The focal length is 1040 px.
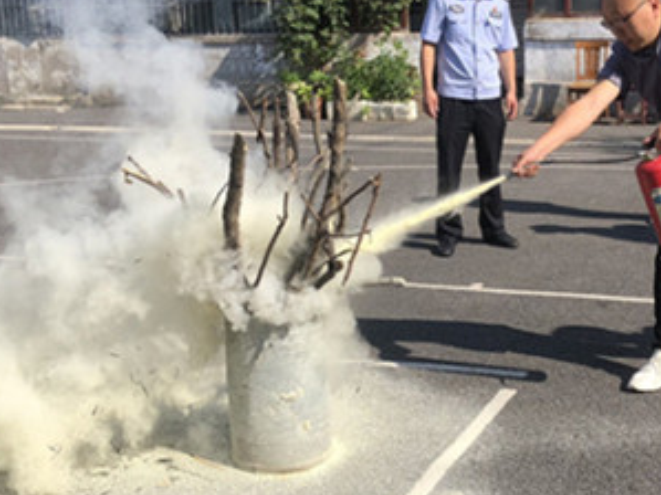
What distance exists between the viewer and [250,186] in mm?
4389

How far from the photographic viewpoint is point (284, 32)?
59.5 feet

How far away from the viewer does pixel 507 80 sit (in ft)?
25.1

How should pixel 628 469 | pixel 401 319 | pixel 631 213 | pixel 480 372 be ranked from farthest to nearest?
pixel 631 213, pixel 401 319, pixel 480 372, pixel 628 469

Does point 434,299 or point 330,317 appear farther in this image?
point 434,299

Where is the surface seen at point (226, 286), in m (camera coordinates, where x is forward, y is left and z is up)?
(3.91, 0.38, -0.14)

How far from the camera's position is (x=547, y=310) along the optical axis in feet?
20.6

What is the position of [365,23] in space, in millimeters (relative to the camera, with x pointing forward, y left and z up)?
(18066, -620, 3862)

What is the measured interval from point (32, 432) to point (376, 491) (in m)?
1.34

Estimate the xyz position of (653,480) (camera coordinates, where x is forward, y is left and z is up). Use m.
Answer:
(3.96, -1.26, -0.91)

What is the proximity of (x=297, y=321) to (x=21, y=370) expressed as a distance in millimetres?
1160

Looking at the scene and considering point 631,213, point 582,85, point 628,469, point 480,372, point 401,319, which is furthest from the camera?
point 582,85

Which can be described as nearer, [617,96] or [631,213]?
[617,96]

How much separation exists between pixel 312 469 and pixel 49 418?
40.9 inches

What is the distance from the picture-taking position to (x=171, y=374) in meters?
4.38

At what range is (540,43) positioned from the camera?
16872mm

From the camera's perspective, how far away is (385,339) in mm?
5921

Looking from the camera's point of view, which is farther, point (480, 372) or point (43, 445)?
point (480, 372)

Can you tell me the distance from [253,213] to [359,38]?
1441 centimetres

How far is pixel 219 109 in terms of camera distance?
593 centimetres

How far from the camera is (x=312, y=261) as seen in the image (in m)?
3.94

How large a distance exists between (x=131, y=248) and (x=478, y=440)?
1.65m

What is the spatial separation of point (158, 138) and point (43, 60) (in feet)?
54.9
